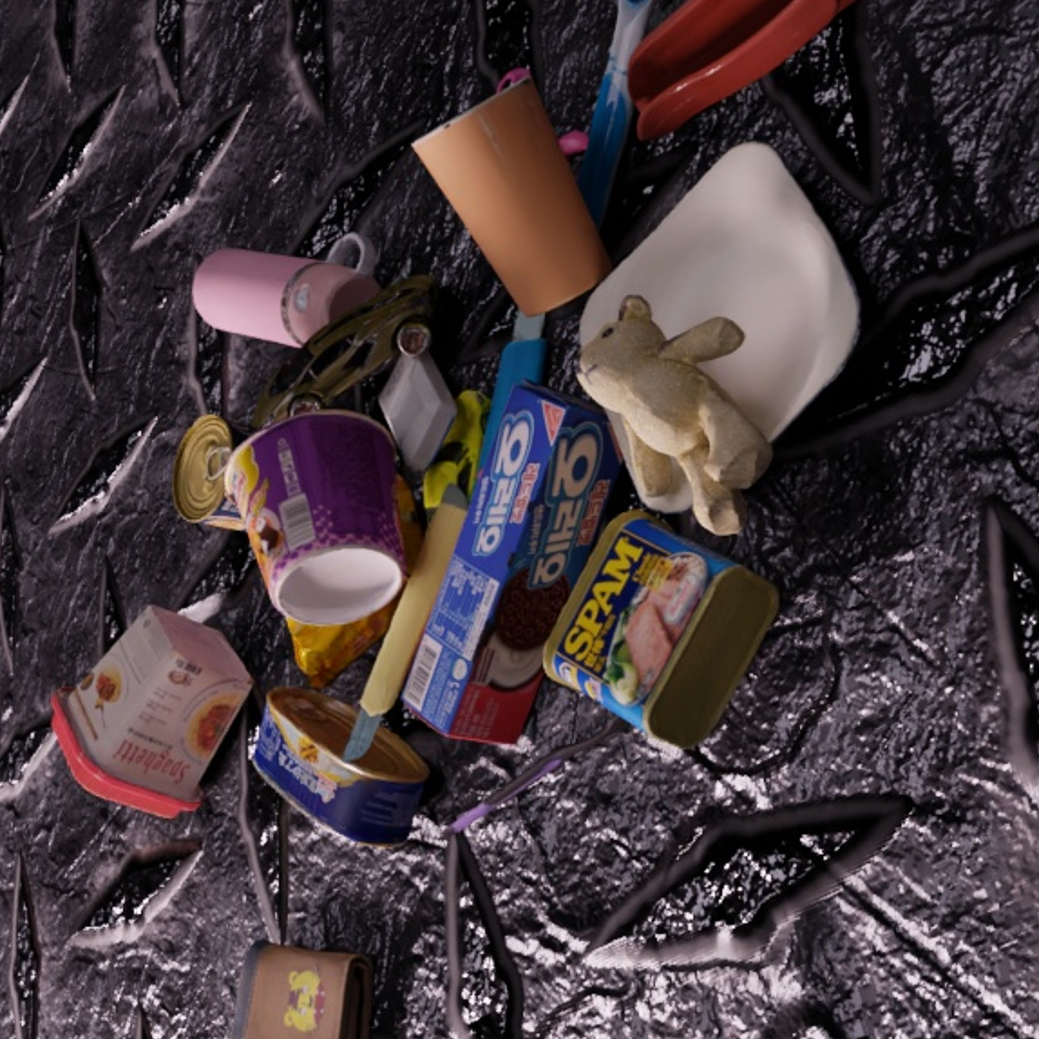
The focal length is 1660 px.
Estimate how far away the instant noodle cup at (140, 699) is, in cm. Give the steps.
Edge pixels: (188, 618), (104, 800)
True size across the line of sight: about 15.1 cm
Size in the image = sqrt((188 - 104)^2 + (800 - 618)^2) = 200 px
Distance from the camera = focal length * true size / size in the image = 1660 * 15.1 / 200 = 125.3 cm
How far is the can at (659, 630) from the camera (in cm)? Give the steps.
Edge pixels: (705, 547), (613, 714)
True size across the line of sight: about 9.8 cm
Size in the image = sqrt((705 - 613)^2 + (714 - 547)^2) = 191 px
Distance from the camera = focal length * true size / size in the image = 1660 * 9.8 / 191 = 85.2 cm
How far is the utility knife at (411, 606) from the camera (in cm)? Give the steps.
Edge pixels: (460, 489), (354, 761)
True size across the line of sight: about 17.7 cm
Size in the image = sqrt((460 - 354)^2 + (761 - 489)^2) = 292 px
Distance from the camera = focal length * true size / size in the image = 1660 * 17.7 / 292 = 100.6 cm
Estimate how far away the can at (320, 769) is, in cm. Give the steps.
Edge pixels: (258, 724), (417, 810)
True size across the line of sight: about 11.6 cm
Size in the image = sqrt((417 - 258)^2 + (810 - 724)^2) = 181 px
Distance from the camera = focal length * true size / size in the image = 1660 * 11.6 / 181 = 106.4 cm
